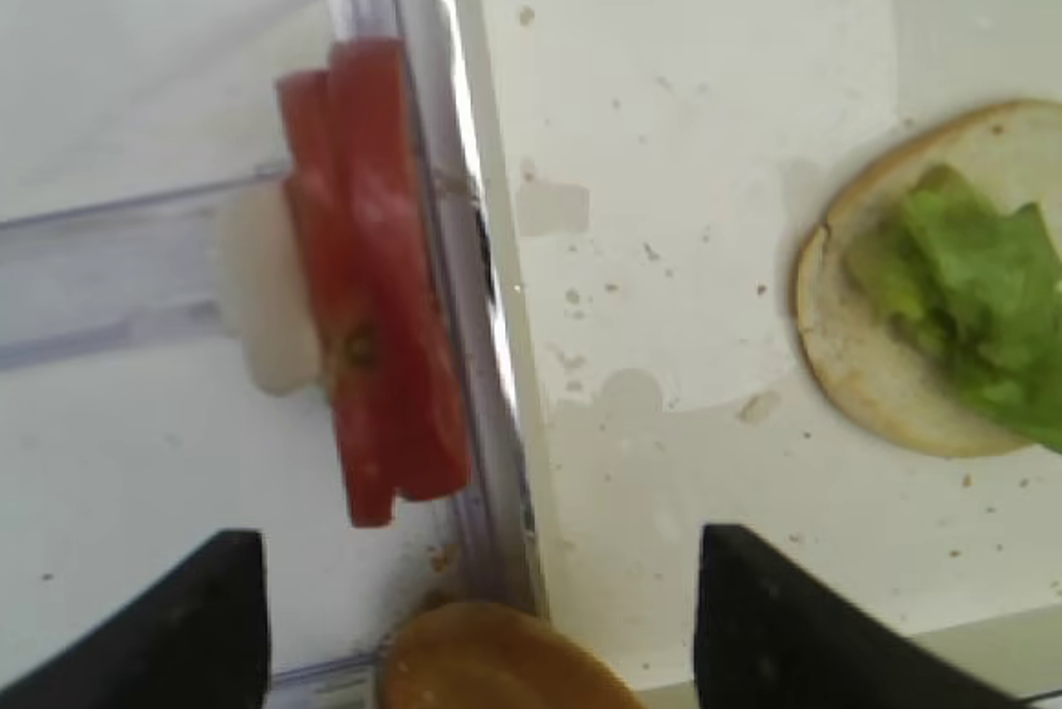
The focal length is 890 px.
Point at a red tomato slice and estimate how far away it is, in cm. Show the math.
Position in the image: (429, 462)
Opposite edges: (362, 41), (435, 497)
Apparent span = √((435 - 362)² + (497 - 41)²) = 462 px
Actual span ≈ 8.5 cm
Distance = focal length × actual span / apparent span = 890 × 8.5 / 462 = 16.4 cm
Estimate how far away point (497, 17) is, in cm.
20.0
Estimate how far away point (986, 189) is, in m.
0.208
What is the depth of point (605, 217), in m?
0.217
